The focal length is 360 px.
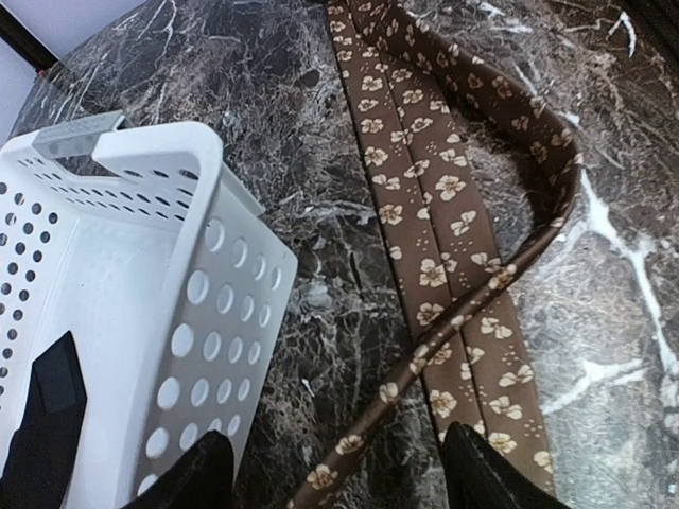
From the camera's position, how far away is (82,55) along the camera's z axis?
0.361 metres

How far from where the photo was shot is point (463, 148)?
0.516ft

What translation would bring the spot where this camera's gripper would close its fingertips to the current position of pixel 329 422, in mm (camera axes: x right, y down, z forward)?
(-3, 14, 46)

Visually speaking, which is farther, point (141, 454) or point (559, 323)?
point (559, 323)

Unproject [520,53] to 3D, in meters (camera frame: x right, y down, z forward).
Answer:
(0.112, -0.119, 0.171)

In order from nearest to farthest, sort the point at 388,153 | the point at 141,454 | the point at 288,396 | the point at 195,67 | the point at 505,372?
the point at 141,454
the point at 505,372
the point at 288,396
the point at 388,153
the point at 195,67

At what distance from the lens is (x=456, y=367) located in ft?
0.425

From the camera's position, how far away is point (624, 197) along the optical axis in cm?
13.1

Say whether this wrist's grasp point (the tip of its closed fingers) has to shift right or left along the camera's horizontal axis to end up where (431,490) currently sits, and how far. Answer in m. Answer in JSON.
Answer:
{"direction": "right", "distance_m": 0.037}

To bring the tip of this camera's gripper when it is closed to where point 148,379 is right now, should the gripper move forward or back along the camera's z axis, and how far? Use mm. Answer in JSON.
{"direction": "back", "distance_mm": 19}

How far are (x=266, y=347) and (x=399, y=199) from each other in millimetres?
85

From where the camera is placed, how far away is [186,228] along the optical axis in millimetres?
82

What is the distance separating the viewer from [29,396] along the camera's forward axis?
7.21 inches

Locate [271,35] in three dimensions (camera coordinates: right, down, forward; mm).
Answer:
(-44, -164, 235)

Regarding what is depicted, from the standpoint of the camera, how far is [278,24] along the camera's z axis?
9.37 inches

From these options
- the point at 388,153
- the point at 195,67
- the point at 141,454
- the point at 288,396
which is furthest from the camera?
the point at 195,67

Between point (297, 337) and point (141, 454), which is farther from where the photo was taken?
point (297, 337)

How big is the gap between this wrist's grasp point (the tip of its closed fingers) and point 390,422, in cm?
4.6

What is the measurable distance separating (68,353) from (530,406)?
0.825 feet

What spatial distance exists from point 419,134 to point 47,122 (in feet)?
1.385

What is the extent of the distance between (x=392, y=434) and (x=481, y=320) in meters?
0.056

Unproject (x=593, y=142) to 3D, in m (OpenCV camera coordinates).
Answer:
(0.132, -0.057, 0.143)

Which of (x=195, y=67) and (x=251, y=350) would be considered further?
(x=195, y=67)

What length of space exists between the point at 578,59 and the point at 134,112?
32.2cm

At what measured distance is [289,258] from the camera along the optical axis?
0.492 feet

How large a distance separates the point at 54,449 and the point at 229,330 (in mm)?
182

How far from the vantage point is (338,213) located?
169 millimetres
